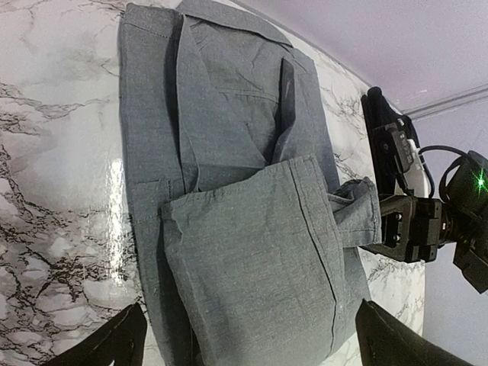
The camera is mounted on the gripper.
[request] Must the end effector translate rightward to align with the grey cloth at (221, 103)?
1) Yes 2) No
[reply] 2
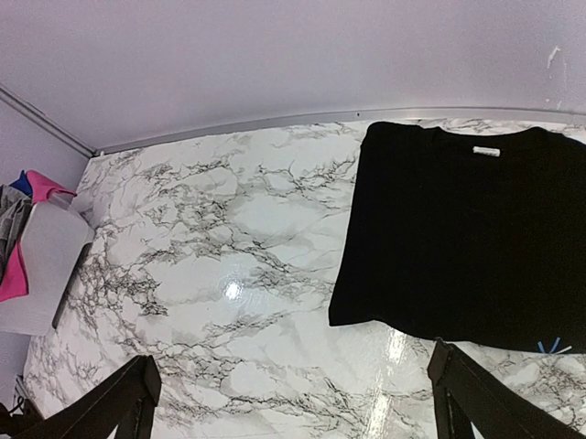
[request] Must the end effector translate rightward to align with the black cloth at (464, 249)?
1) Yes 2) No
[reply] 1
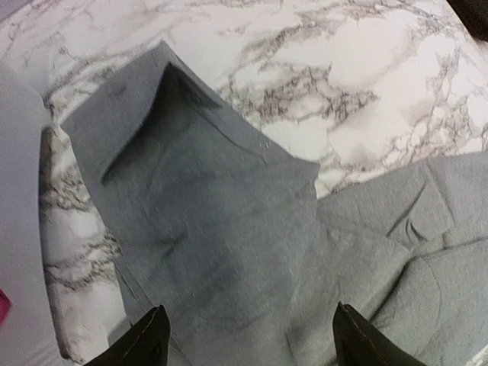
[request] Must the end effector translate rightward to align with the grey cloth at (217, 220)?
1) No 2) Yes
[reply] 1
